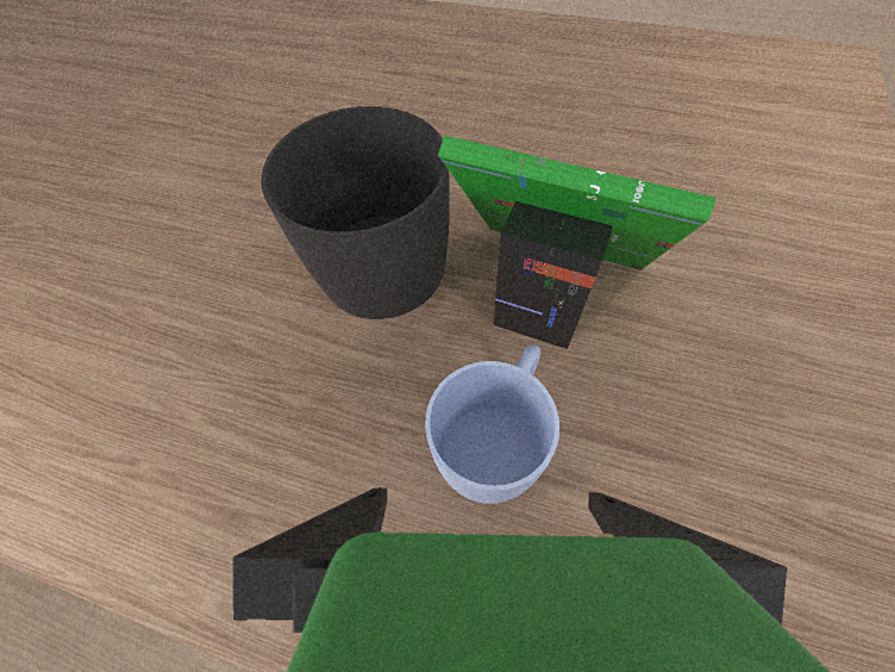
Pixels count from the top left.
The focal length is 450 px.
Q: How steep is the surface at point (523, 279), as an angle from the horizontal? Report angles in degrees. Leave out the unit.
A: 90
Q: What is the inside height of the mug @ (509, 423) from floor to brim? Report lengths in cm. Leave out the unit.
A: 6.9
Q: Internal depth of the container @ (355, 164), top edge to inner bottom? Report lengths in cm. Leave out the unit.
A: 11.0
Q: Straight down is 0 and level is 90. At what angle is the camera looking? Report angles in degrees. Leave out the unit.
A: 30
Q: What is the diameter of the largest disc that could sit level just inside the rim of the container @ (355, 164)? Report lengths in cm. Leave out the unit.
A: 13.0
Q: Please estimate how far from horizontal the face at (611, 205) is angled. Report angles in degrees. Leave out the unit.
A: 58
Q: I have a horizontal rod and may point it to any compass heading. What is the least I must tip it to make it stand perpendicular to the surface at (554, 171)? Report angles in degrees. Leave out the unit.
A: 58
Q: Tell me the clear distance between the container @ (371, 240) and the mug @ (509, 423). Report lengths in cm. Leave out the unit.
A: 9.4
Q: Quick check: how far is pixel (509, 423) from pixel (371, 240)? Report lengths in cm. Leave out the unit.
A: 16.8
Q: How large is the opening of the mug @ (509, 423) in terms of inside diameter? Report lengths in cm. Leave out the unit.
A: 7.5
